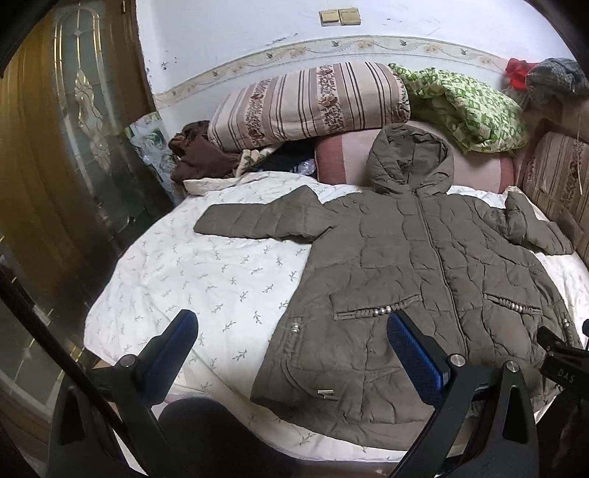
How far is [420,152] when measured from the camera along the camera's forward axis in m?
0.61

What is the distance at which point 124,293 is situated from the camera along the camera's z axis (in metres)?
0.44

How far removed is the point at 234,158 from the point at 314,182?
1.025ft

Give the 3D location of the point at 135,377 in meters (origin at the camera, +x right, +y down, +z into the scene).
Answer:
(-0.055, 0.045, 0.054)

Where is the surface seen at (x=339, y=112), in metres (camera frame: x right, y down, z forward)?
(0.155, -0.449, 0.657)

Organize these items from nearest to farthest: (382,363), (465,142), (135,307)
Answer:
(382,363), (135,307), (465,142)

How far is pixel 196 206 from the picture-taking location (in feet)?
2.48

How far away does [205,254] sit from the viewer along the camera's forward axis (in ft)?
1.78

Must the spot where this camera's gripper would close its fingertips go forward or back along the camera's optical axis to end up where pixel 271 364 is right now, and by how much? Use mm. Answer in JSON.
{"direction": "forward", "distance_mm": 115}

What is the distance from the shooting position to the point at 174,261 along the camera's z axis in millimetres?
539

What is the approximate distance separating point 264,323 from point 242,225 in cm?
31.5

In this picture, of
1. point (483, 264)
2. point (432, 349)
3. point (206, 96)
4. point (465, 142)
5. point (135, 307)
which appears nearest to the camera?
point (432, 349)

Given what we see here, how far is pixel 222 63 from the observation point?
2.715 ft

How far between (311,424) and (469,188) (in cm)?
83.6

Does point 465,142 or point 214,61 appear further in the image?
point 214,61

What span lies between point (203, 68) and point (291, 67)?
19.30 inches

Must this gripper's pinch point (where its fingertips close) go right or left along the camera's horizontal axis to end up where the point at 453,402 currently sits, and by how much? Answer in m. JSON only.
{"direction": "right", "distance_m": 0.047}

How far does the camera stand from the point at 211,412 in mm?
232

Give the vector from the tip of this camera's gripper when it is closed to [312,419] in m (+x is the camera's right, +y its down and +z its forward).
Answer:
(0.023, 0.166, 0.076)

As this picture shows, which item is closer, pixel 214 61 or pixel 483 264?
pixel 483 264

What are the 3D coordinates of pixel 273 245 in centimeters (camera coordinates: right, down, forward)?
(-4.5, -0.3, 52.5)

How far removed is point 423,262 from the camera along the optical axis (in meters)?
0.37

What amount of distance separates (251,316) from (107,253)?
92.5 cm

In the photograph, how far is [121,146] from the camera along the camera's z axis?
823 mm

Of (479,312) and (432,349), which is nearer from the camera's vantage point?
(432,349)

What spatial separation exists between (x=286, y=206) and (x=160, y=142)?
876 mm

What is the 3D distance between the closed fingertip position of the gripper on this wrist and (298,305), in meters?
0.21
